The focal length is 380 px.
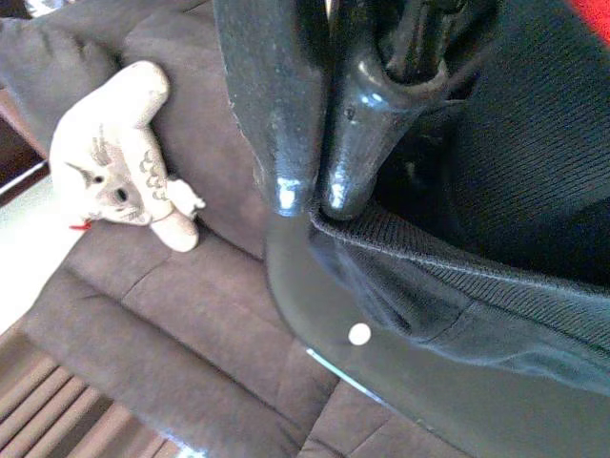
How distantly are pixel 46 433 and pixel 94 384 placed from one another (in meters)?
0.214

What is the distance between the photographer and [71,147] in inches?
25.49

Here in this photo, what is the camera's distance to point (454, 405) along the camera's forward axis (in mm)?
296

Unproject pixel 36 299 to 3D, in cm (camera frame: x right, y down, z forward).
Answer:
(-66.6, 16.2, 91.7)

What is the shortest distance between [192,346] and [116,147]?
0.471 metres

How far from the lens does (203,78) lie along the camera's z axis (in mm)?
621

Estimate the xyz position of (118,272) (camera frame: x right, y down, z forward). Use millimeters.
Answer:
(-449, 93, 895)

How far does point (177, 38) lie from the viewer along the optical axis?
0.633 metres

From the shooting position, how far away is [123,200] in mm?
750

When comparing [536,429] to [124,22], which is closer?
[536,429]

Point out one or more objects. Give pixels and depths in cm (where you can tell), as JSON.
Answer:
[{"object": "dark garment", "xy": [496, 239]}, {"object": "plush toy", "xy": [119, 162], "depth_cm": 69.4}]

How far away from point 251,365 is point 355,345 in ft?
1.963

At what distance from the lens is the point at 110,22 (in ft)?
2.204

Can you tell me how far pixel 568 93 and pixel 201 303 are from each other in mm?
869

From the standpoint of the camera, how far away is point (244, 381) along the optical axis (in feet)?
2.802

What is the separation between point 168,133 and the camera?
71.0cm

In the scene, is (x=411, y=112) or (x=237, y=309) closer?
(x=411, y=112)

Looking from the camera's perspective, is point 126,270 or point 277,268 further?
point 126,270
